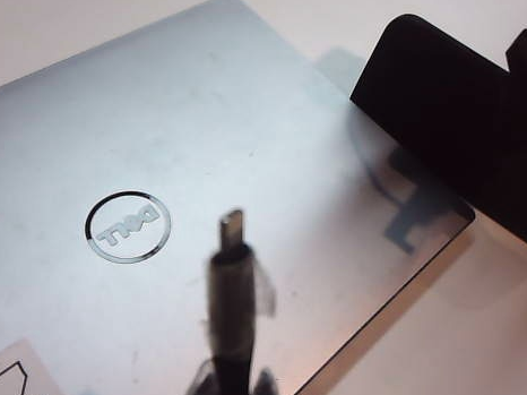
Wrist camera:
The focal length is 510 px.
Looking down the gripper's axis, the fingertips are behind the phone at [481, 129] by 208 mm.
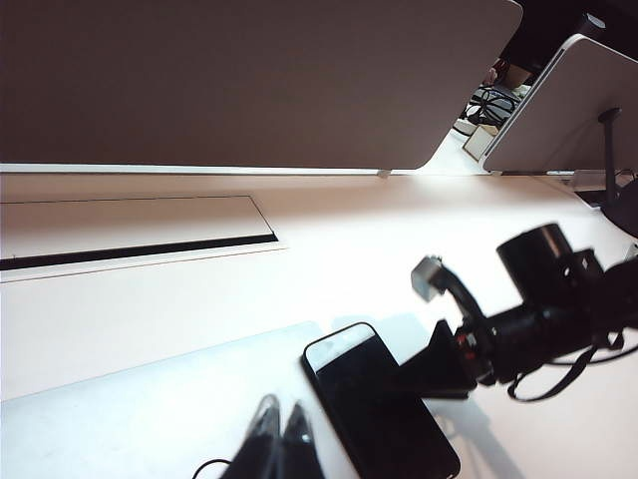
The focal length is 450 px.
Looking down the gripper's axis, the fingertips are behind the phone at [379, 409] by 236 mm.
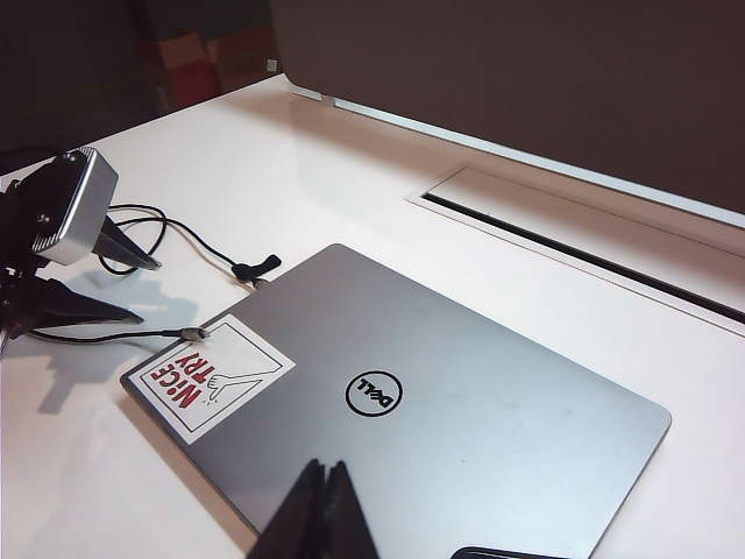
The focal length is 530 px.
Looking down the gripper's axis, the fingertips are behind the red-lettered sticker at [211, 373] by 237 mm.
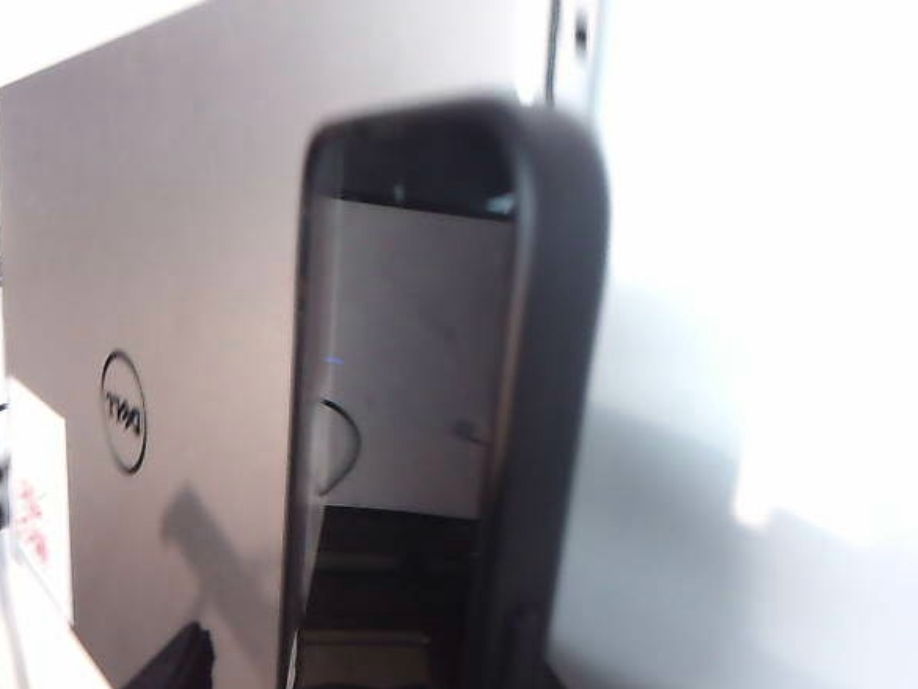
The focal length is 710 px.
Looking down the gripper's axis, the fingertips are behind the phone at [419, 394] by 44 mm.
